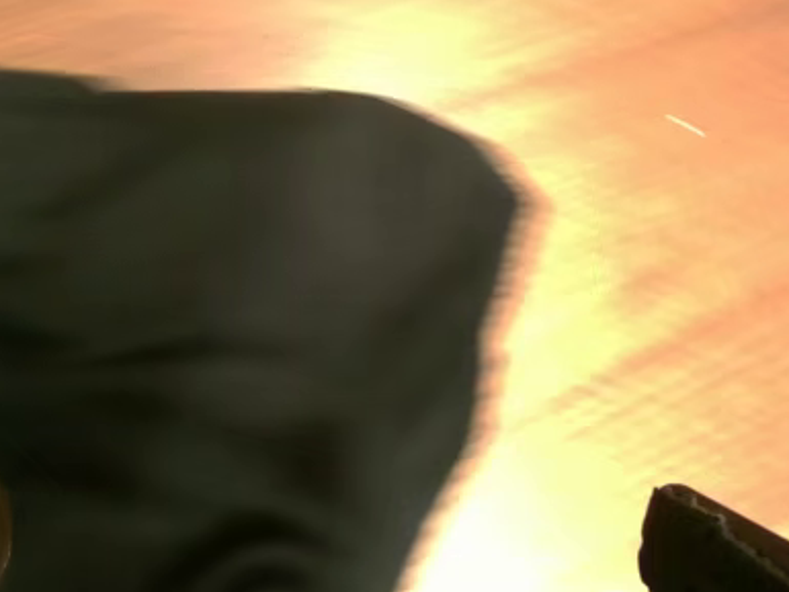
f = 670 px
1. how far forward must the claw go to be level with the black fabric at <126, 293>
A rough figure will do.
~6 in
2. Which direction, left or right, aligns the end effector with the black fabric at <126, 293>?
left
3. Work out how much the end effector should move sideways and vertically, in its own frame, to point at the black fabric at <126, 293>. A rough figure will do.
3 in to the left; 2 in down
